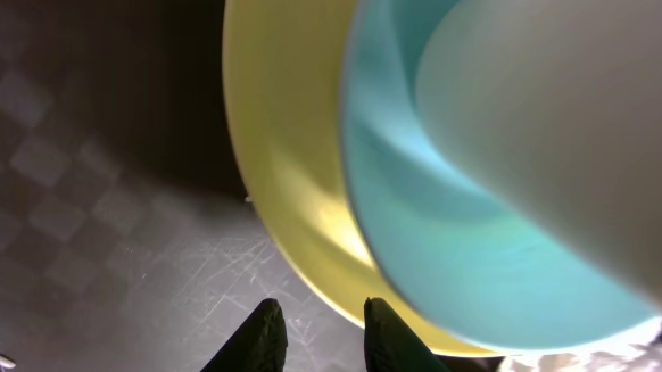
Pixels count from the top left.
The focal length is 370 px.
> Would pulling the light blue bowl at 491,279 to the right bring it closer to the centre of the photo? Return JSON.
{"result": "no"}
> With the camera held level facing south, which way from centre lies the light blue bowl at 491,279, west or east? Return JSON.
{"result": "west"}
